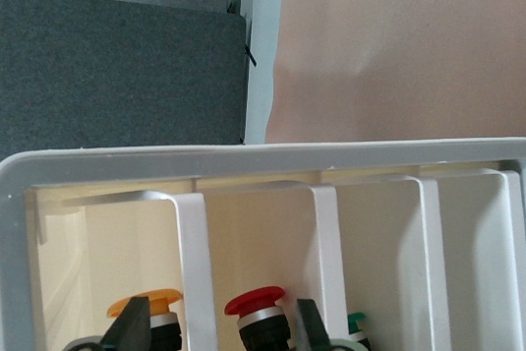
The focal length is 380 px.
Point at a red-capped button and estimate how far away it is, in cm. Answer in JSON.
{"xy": [256, 304], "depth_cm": 22.5}
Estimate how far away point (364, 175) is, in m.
0.20
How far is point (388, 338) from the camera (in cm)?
24.7
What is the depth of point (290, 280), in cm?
22.1
